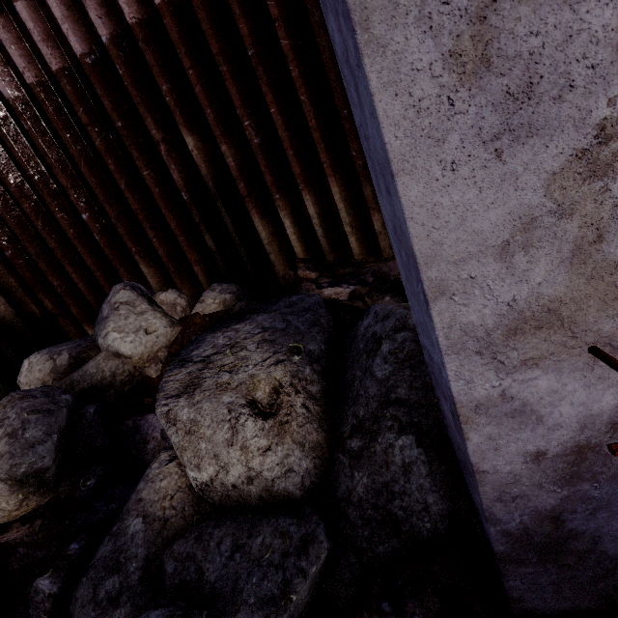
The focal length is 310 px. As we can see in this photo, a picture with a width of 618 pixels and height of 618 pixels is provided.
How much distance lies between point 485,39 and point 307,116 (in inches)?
187

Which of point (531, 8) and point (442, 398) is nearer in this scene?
point (531, 8)

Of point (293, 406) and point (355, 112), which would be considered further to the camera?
point (293, 406)

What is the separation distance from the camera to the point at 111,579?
7.30 ft

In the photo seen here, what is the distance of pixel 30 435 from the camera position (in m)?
2.78

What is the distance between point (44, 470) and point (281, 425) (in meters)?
2.33

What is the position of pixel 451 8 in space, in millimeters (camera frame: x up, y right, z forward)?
(758, 359, 778)

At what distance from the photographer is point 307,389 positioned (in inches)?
114

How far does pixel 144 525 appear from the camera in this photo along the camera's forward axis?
2.43 meters

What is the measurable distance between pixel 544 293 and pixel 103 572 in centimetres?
326

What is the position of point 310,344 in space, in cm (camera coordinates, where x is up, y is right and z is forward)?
(-37, 2, 324)

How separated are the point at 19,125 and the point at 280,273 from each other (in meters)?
5.18

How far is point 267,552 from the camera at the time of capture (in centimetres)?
216

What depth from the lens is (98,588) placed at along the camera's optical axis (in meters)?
2.20

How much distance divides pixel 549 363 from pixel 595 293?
0.95 feet

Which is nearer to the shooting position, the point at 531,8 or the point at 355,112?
the point at 531,8

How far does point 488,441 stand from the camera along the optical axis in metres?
1.32

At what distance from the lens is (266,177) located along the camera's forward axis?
5301 mm

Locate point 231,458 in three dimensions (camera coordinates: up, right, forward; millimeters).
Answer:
(-1130, -589, 2340)

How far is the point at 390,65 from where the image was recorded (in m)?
0.83

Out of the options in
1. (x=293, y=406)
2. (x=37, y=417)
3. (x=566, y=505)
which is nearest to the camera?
(x=566, y=505)

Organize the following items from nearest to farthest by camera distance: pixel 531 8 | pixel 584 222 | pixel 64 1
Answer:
pixel 531 8, pixel 584 222, pixel 64 1

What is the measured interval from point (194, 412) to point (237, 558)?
1049mm
